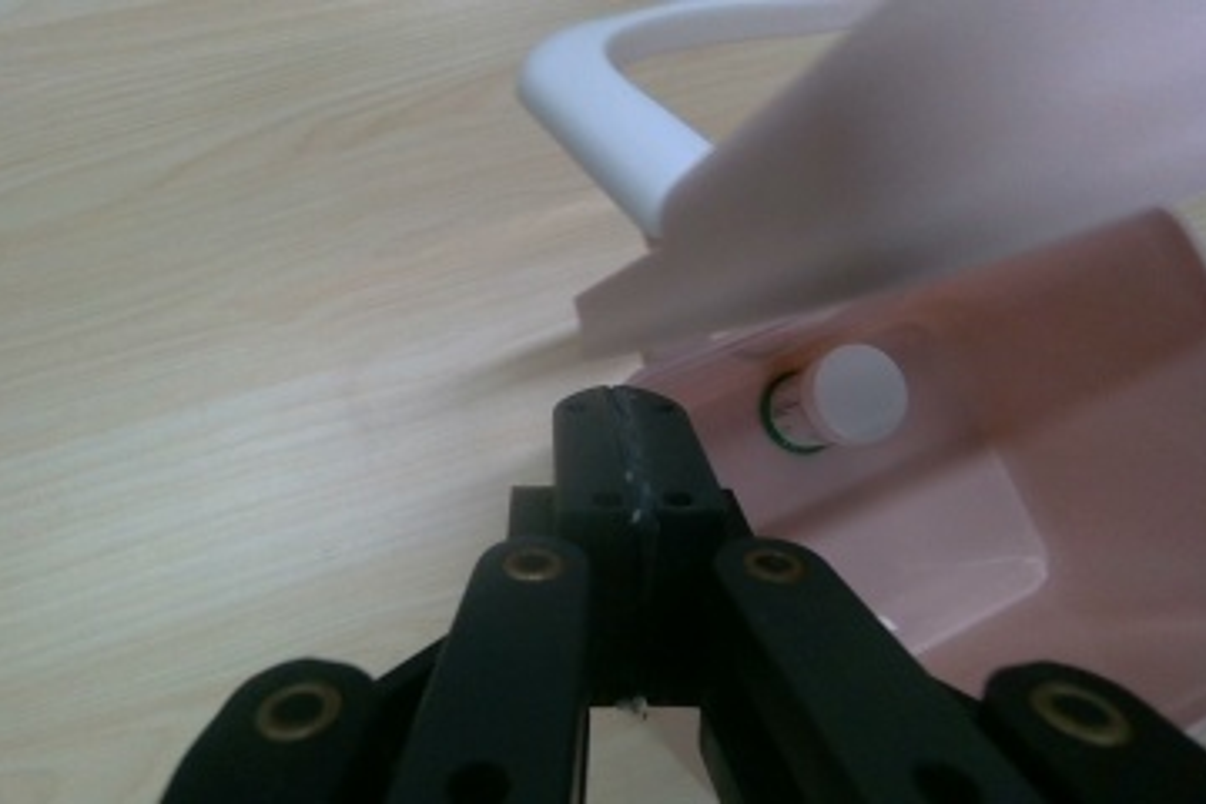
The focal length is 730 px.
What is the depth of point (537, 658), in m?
0.061
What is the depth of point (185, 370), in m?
0.317
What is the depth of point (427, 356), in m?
0.332
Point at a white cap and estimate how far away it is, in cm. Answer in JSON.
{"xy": [855, 386], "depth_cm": 29.0}
